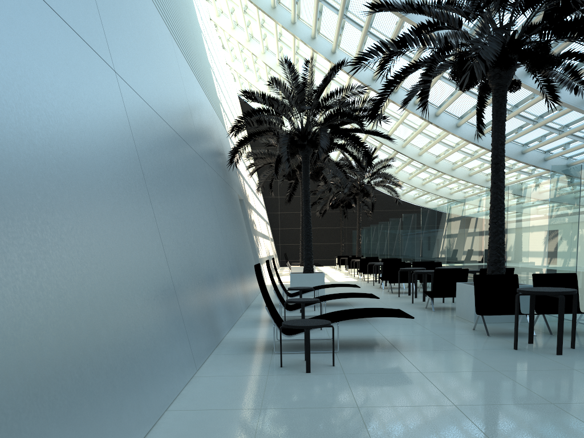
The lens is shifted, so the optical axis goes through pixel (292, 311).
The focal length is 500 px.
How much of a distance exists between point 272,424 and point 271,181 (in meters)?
18.5

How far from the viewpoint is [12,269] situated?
96.4 inches

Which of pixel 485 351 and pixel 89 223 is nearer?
pixel 89 223

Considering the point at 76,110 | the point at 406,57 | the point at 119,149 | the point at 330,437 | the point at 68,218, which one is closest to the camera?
the point at 68,218

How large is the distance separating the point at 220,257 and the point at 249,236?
30.6 ft

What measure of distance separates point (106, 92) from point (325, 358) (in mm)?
3699

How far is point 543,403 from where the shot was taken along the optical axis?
4203mm

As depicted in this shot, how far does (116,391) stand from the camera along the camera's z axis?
10.8ft

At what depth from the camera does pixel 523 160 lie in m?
20.1

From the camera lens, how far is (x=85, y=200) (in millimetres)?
3576

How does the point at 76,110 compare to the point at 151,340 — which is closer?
the point at 76,110

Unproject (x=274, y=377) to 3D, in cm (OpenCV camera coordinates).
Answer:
(-19, 70, 523)

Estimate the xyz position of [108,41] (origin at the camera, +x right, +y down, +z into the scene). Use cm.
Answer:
(-192, -282, 520)

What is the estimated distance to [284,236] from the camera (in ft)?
128

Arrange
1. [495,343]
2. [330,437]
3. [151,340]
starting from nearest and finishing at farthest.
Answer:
1. [330,437]
2. [151,340]
3. [495,343]

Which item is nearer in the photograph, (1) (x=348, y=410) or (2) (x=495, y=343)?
(1) (x=348, y=410)

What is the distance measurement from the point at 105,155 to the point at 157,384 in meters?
1.99

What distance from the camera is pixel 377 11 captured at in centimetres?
825

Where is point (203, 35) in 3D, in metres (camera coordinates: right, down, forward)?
(-3.27, -10.23, 18.44)

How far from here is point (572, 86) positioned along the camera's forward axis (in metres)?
9.93

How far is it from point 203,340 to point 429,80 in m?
5.34

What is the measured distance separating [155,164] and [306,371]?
307 centimetres

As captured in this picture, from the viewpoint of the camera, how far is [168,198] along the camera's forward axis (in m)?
6.21
